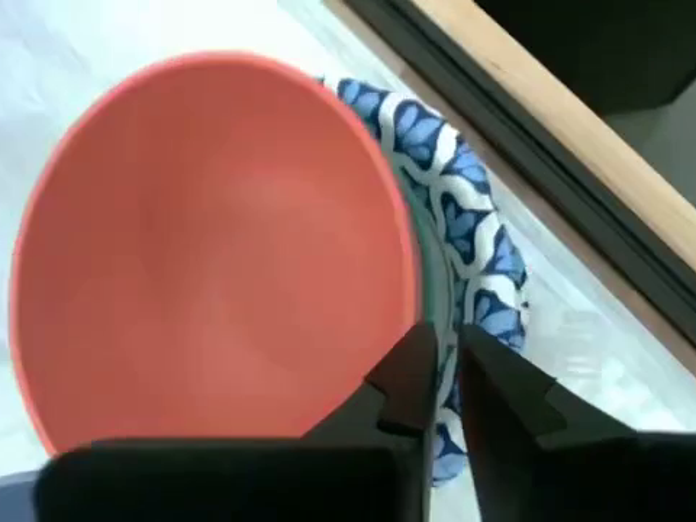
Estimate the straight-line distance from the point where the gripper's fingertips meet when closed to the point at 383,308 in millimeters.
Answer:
70

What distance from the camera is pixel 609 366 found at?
0.680ft

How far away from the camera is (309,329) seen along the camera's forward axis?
0.197 metres

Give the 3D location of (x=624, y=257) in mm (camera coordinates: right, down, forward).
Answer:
(125, -2, 200)

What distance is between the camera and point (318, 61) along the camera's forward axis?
0.877 ft

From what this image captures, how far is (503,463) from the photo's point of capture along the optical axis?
6.3 cm

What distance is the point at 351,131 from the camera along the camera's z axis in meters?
0.147

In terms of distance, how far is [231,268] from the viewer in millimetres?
208

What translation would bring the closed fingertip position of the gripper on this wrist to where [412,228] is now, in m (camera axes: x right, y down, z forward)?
(-0.003, -0.029, 0.029)

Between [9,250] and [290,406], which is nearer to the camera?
[290,406]

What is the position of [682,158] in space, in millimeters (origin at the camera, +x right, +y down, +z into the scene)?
(740, -228, 965)

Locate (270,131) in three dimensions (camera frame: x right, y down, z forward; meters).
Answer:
(-0.028, -0.048, 0.179)

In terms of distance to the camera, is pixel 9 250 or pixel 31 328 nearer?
pixel 31 328

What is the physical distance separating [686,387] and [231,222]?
0.709 feet

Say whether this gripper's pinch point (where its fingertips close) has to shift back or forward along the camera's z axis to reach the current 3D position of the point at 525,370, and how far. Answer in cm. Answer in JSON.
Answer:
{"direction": "back", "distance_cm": 3.1}

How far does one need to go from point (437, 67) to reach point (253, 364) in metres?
0.168

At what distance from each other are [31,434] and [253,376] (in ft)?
0.605

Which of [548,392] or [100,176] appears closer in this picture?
[548,392]

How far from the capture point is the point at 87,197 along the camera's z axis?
185 millimetres

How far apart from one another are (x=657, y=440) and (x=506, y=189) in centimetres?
20.8

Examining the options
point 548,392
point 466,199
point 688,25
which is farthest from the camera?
point 688,25

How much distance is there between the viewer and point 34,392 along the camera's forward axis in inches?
6.67

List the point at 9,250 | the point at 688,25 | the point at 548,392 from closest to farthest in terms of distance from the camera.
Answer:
1. the point at 548,392
2. the point at 9,250
3. the point at 688,25

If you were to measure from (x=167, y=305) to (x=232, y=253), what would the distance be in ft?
0.115

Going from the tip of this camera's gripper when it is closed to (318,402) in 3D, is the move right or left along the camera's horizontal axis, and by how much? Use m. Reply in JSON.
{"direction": "left", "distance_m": 0.033}

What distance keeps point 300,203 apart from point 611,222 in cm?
13.8

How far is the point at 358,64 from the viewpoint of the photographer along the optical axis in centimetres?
25.9
